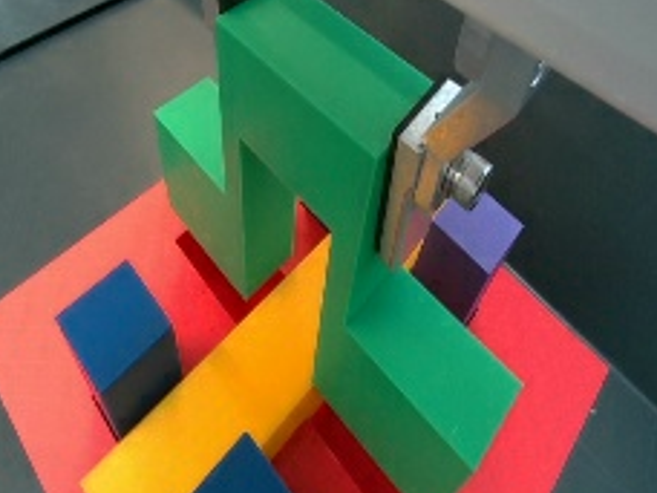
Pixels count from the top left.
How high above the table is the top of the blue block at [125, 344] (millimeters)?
It reaches 108 mm.
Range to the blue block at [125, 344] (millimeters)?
Close to 156 mm.
